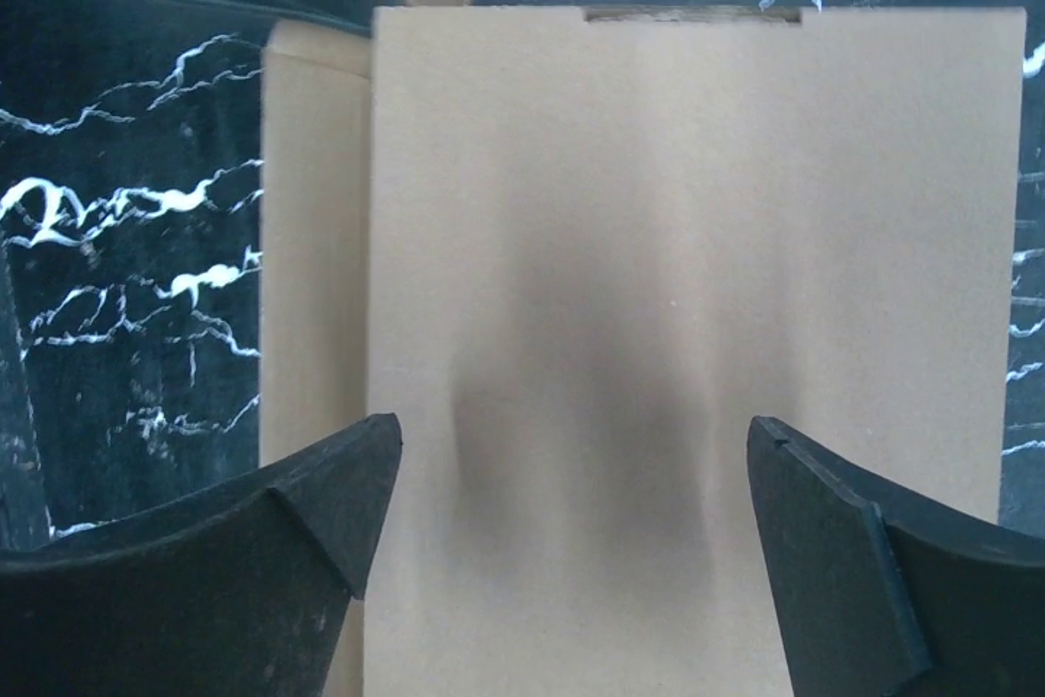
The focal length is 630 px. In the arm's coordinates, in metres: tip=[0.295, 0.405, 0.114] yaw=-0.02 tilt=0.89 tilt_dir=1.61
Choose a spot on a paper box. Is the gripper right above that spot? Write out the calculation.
Paper box: at (637, 224)
Spot straight below the gripper: (579, 419)
Offset right in the image ≈ 0.016 m
Offset up in the image ≈ 0.053 m
Image right, in the arm's axes = (cos(yaw), sin(yaw)) = (cos(-0.02), sin(-0.02)) = (1.000, -0.020)
Image up, in the arm's axes = (-sin(yaw), cos(yaw)) = (0.020, 1.000)
Move = offset right × image right + offset up × image up = 0.016 × (1.000, -0.020) + 0.053 × (0.020, 1.000) = (0.017, 0.053) m
New position = tip + move = (0.295, 0.405) + (0.017, 0.053) = (0.312, 0.458) m
Length of the move = √(0.017² + 0.053²) = 0.056 m
Lined up (within 0.02 m)? 0.056 ≥ 0.02, so no
